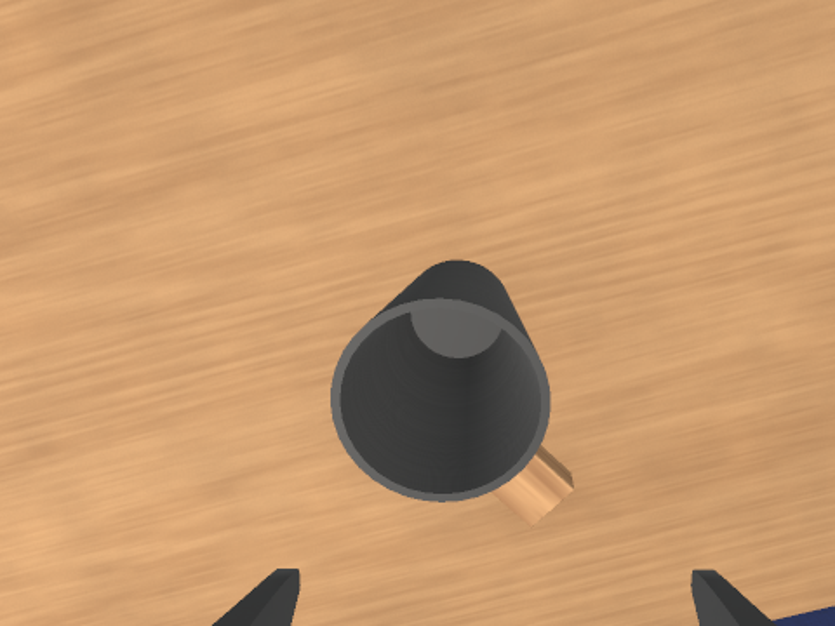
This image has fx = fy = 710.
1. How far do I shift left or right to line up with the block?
Right: 1.7 cm.
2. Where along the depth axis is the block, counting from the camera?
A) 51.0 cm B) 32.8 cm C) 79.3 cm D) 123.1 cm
B
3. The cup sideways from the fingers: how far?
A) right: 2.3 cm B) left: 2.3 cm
B
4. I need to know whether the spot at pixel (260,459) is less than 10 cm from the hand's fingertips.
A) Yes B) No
B
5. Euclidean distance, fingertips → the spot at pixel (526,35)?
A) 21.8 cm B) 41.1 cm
A
